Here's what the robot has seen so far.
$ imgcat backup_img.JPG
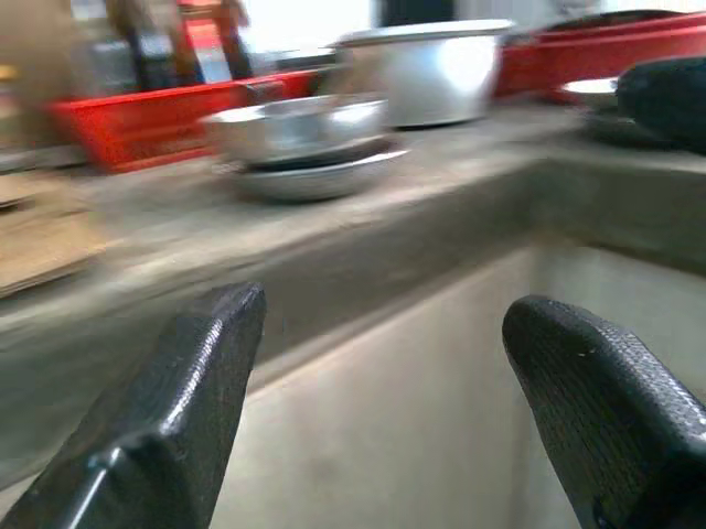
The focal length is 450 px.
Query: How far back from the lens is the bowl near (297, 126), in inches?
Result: About 12.3 inches
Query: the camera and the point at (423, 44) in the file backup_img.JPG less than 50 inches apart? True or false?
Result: True
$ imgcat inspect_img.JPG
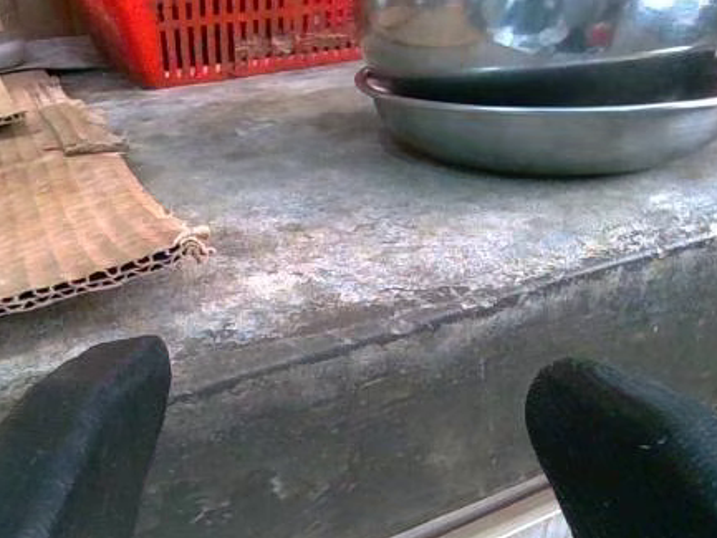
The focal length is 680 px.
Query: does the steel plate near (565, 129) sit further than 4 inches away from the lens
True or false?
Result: True
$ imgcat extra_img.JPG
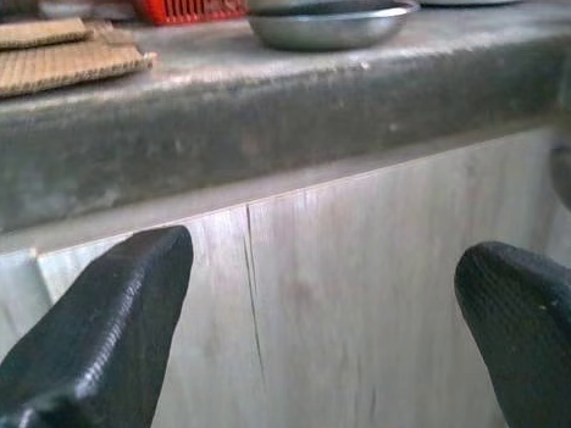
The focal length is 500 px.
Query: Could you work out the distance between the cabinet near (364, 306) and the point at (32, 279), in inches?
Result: About 11.5 inches
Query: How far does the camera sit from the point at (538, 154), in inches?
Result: About 19.2 inches
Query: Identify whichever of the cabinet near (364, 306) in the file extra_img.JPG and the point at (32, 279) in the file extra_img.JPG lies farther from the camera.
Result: The cabinet near (364, 306) in the file extra_img.JPG
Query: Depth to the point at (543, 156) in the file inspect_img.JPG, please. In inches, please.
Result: About 9.4 inches
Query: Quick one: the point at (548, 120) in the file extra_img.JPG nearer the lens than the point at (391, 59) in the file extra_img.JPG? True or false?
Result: False
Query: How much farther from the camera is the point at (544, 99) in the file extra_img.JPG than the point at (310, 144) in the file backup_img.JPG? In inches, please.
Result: 5.5 inches
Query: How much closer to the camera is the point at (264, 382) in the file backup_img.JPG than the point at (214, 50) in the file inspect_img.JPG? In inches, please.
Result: 6.2 inches
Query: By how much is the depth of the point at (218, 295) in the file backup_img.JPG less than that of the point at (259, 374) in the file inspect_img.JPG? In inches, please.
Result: 2.4 inches
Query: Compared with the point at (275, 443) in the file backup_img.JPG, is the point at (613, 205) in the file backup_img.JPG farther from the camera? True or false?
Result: True
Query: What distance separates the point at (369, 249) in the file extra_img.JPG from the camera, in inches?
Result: About 17.8 inches
